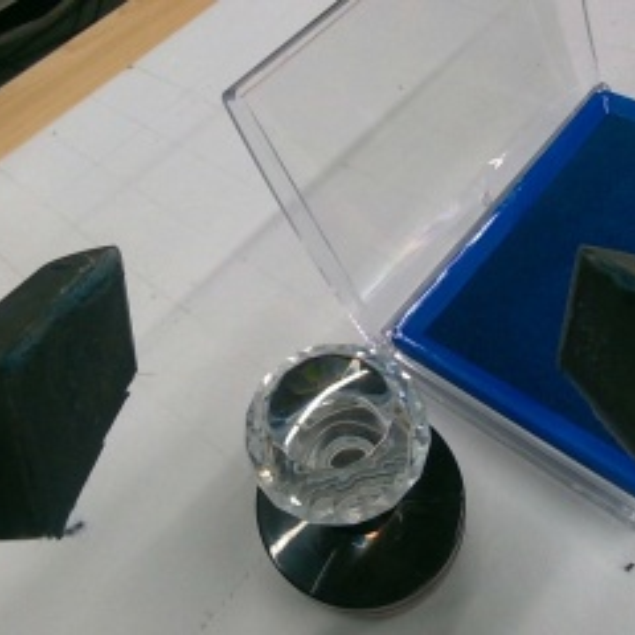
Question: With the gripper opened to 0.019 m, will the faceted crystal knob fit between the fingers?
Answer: No.

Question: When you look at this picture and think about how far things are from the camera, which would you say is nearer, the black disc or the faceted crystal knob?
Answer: The faceted crystal knob.

